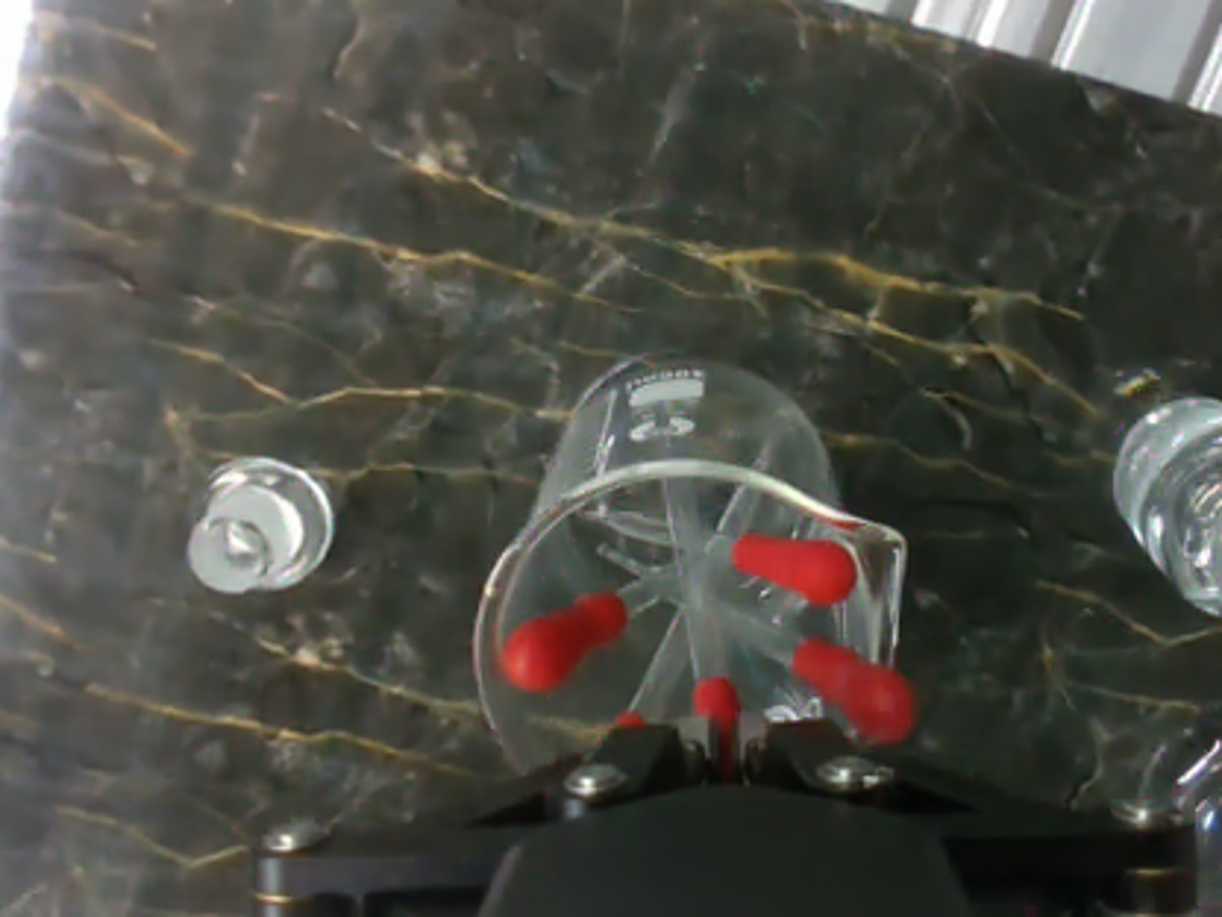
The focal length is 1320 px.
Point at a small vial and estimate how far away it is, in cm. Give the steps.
Pixel: (262, 524)
Endpoints: (261, 459), (261, 589)
Apparent size = 589 - 459 = 130 px
Real size: about 3.5 cm
Depth = focal length * real size / apparent size = 1320 * 3.5 / 130 = 35.5 cm
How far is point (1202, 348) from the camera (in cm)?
36.9
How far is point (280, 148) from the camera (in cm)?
35.1
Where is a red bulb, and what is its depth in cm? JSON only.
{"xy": [806, 565], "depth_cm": 27.3}
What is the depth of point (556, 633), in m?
0.274
